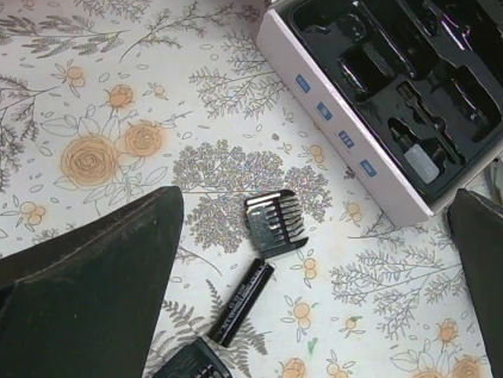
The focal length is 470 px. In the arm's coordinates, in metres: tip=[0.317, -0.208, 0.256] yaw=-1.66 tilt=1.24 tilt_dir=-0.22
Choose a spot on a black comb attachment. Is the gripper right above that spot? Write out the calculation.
Black comb attachment: at (274, 214)
Spot straight below the gripper: (213, 262)
Offset right in the picture ~ 0.045 m
Offset up in the picture ~ 0.039 m
Picture right, in the arm's axes = (cos(yaw), sin(yaw)) = (cos(-1.66), sin(-1.66)) = (-0.089, -0.996)
Picture up, in the arm's axes = (-sin(yaw), cos(yaw)) = (0.996, -0.089)
Move = offset right * picture right + offset up * picture up = 0.045 * (-0.089, -0.996) + 0.039 * (0.996, -0.089) = (0.035, -0.048) m
Target = tip + move = (0.317, -0.208) + (0.035, -0.048) = (0.352, -0.256) m
Length of the move = sqrt(0.035**2 + (-0.048)**2) = 0.059 m
Lined up (within 0.02 m)? 0.059 >= 0.02, so no
